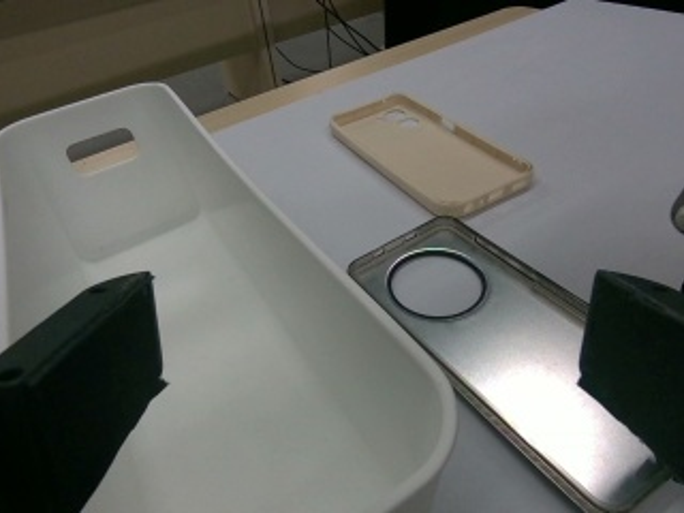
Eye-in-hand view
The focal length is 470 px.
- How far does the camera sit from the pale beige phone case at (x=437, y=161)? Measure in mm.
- 349 millimeters
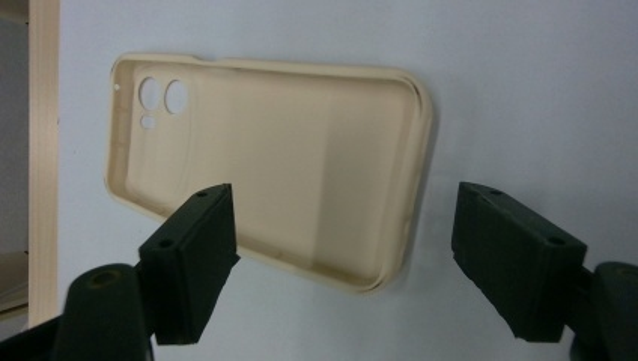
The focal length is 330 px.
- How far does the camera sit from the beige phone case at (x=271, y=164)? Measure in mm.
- 142 millimeters
